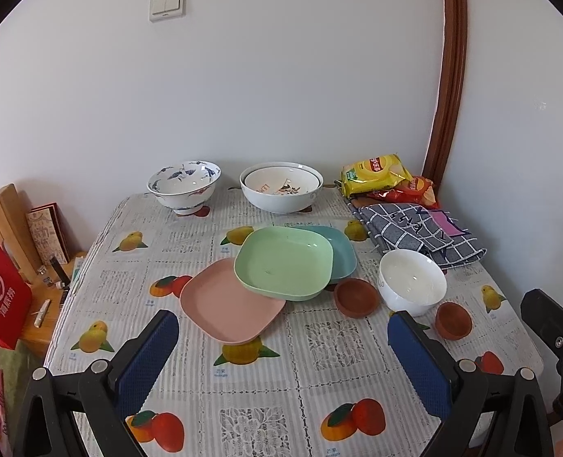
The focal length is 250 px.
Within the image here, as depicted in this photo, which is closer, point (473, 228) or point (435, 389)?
point (435, 389)

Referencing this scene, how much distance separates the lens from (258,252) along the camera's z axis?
0.410m

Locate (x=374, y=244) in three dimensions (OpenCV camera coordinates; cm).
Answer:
(19.4, 3.2, 49.7)

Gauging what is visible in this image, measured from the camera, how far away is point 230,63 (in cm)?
50.6

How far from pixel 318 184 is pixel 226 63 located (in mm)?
379

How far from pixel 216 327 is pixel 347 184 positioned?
45.9cm

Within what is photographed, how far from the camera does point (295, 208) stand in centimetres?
54.5

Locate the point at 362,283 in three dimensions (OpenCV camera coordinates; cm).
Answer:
(13.0, 8.6, 37.9)

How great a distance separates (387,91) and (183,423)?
0.848 m

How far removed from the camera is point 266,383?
27.1 centimetres

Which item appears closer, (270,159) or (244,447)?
(244,447)

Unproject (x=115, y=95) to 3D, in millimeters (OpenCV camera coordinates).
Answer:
(-427, -352, 477)

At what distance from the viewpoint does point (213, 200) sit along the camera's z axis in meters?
0.619

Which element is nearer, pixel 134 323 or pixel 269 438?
pixel 269 438

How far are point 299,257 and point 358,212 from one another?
0.242m

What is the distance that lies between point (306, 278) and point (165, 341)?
291 millimetres

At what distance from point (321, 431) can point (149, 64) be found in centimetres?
77.9

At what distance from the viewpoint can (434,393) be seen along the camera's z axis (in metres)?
0.060

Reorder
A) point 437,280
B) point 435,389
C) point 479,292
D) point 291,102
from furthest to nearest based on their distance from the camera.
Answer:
point 291,102 > point 479,292 > point 437,280 > point 435,389

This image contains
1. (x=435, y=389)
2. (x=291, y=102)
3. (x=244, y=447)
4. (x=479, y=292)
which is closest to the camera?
(x=435, y=389)

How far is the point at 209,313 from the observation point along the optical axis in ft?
1.139

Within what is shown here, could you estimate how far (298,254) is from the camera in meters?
0.412

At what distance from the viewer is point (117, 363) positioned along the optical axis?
6.3cm
